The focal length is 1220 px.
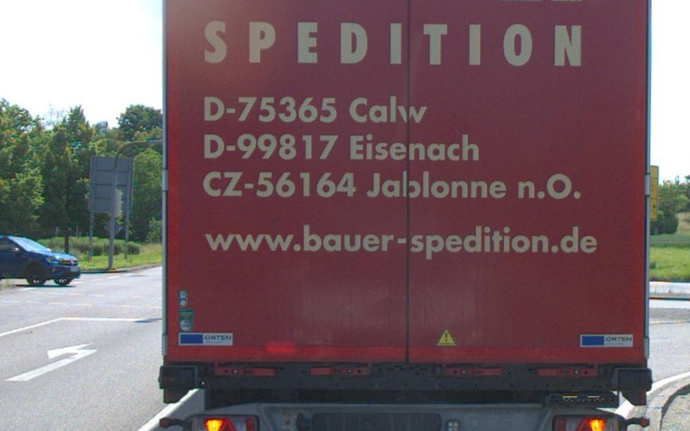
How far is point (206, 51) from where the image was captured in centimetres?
632

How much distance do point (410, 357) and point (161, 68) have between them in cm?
191

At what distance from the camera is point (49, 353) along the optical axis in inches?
669

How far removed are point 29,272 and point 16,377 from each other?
82.7ft

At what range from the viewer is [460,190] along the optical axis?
255 inches

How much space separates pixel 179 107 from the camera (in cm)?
629

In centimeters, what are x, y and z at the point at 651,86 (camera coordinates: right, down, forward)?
(164, -66, 645)

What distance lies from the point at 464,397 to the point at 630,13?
3151 millimetres

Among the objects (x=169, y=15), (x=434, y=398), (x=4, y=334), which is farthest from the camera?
(x=4, y=334)

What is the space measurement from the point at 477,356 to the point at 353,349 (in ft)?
2.10

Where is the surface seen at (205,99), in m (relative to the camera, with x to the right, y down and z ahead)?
(-0.72, -0.57, 6.34)

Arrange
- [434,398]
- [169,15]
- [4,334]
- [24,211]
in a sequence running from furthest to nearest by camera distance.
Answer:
[24,211] → [4,334] → [434,398] → [169,15]

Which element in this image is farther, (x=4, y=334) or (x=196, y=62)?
(x=4, y=334)

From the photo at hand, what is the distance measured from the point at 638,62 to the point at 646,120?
0.98 ft

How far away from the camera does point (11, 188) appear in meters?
75.7

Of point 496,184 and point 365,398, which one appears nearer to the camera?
point 496,184

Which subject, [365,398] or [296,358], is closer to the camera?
[296,358]

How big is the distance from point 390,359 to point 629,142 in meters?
1.65

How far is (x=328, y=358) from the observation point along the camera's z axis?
6.32 meters

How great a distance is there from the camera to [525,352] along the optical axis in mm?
6244

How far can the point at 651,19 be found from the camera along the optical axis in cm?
648

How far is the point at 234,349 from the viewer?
628 centimetres

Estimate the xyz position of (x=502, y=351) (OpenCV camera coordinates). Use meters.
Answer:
(0.82, 0.67, 6.27)
